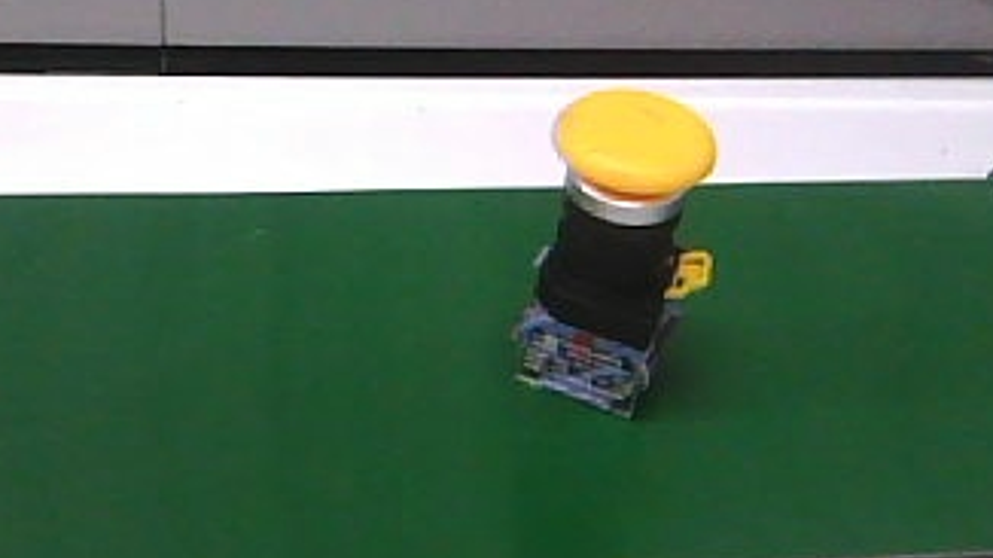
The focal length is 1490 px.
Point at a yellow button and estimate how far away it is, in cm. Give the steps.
Location: (638, 144)
Endpoints: (555, 144), (714, 144)
Apparent span = 714 - 555 = 159 px
Real span: about 3.6 cm
Depth = focal length * real span / apparent span = 1490 * 3.6 / 159 = 33.7 cm
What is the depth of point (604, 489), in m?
0.358
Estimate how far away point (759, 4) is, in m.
0.630
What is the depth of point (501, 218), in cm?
43.5
